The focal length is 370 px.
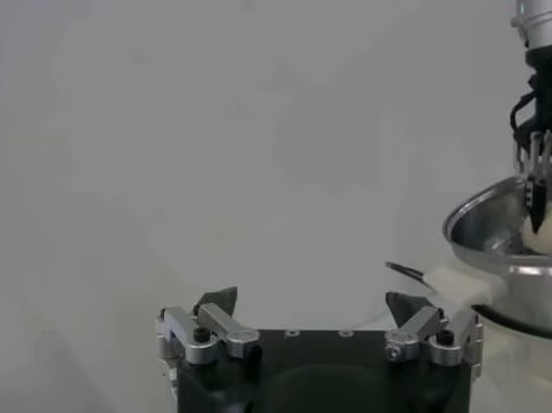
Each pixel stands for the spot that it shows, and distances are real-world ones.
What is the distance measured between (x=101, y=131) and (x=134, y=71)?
0.405ft

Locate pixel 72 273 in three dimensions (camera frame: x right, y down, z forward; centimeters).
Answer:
(-36.7, 12.1, 68.0)

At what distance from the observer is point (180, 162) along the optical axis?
2.232ft

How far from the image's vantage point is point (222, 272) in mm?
688

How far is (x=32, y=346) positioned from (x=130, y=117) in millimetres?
449

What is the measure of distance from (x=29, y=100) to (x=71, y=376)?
50.2 cm

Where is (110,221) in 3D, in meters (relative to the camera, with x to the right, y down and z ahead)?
(-0.298, 0.028, 0.680)

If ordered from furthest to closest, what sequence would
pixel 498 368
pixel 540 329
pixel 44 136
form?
1. pixel 44 136
2. pixel 498 368
3. pixel 540 329

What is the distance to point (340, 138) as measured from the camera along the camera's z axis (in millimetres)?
680

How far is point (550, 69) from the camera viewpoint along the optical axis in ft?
1.206

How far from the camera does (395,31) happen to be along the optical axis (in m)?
0.675

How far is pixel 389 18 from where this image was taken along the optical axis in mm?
674

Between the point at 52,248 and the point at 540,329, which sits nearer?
the point at 540,329

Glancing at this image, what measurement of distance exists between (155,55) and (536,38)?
58.1 centimetres

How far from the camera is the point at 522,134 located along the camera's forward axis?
402 millimetres

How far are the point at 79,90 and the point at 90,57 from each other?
6.2cm

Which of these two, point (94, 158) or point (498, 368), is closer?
point (498, 368)

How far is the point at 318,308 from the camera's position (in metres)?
0.698

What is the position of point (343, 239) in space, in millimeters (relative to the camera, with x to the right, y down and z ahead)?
(127, 62, 691)

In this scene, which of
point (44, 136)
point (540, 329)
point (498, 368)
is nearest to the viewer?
point (540, 329)

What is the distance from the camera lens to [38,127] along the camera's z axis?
26.52 inches

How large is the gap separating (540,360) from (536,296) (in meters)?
0.066
